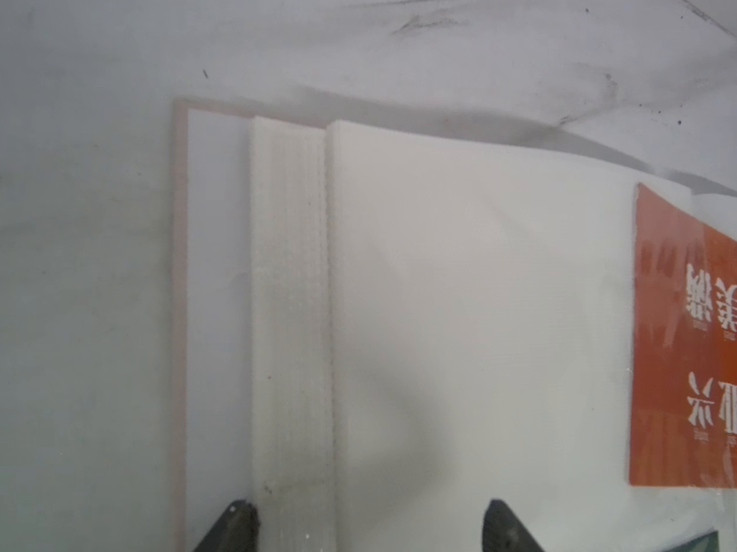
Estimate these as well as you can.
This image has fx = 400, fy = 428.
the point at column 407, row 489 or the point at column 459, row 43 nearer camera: The point at column 407, row 489.
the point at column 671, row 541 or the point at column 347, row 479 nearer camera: The point at column 347, row 479.
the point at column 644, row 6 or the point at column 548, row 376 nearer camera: The point at column 548, row 376.
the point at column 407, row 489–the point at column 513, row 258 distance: 73 mm.
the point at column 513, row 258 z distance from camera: 129 mm.
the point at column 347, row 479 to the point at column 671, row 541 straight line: 134 mm.
